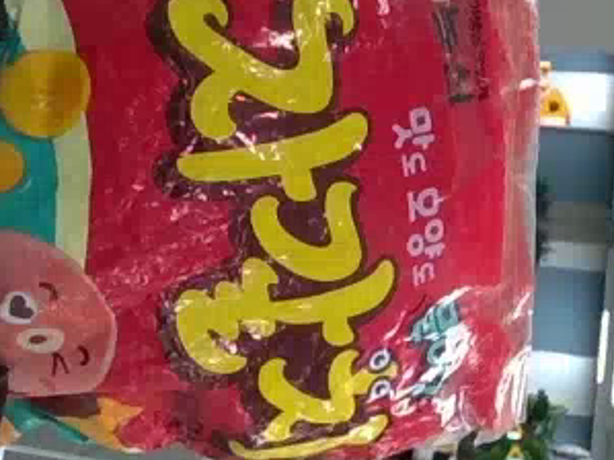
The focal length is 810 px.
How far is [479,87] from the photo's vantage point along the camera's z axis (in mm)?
190

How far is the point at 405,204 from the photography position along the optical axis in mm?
190

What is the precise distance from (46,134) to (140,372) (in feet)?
0.191

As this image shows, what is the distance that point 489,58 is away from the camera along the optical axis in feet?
0.623

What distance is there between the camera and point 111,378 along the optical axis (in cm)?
18.8

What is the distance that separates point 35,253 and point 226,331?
4.5cm

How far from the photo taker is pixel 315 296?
188 mm

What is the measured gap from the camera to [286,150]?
0.181 m

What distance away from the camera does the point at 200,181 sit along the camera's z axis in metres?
0.177

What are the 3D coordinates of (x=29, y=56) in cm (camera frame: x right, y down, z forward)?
(-6.0, -3.8, 17.4)

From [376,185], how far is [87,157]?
6.5cm

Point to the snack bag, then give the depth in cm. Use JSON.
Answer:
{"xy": [272, 150], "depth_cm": 18.0}

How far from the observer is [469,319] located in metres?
0.206

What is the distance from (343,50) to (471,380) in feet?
0.315

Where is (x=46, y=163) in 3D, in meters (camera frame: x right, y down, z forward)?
(-0.056, -0.014, 0.172)
